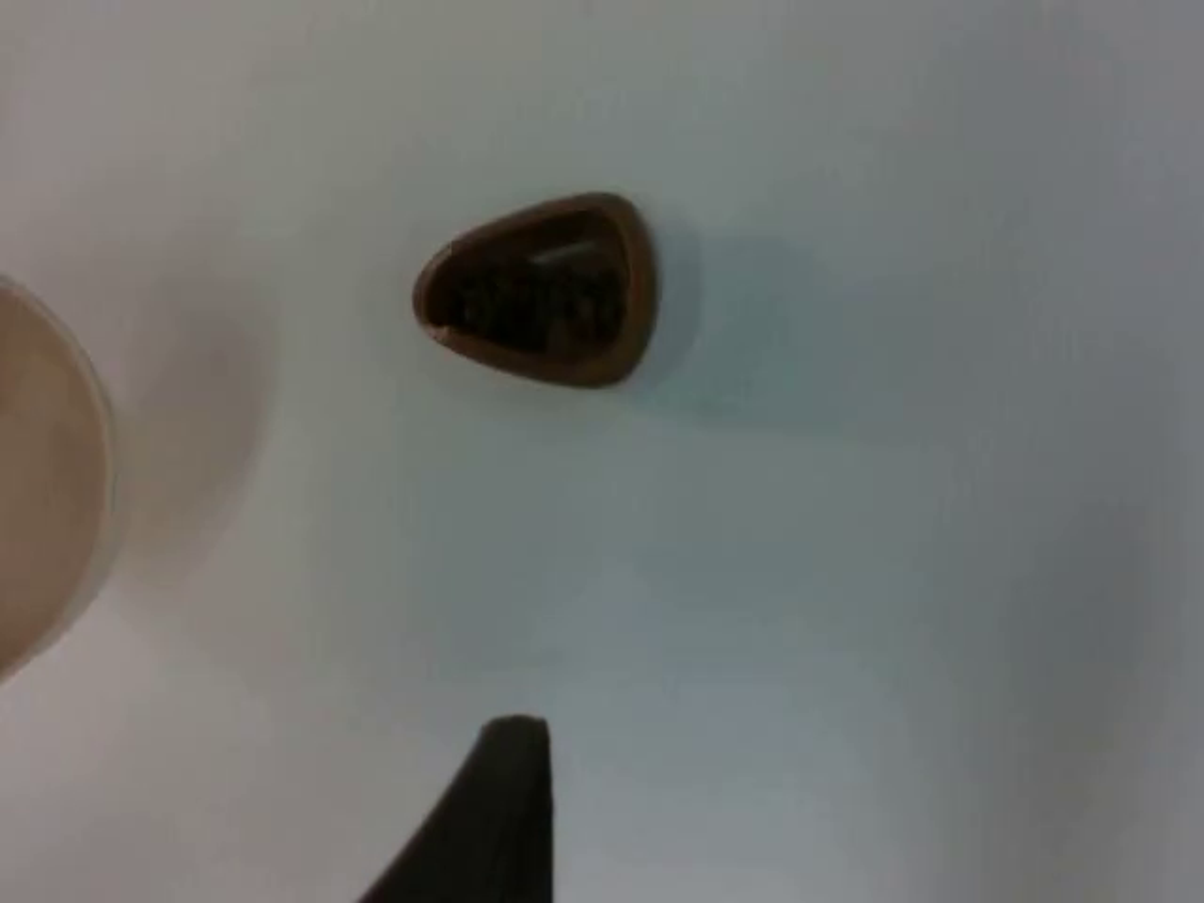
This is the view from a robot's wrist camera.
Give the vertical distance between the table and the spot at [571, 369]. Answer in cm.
Its height is 2.3cm.
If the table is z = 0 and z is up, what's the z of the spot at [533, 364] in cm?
It's 2.1cm up.
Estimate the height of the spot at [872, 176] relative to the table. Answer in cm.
It's 0.0cm up.
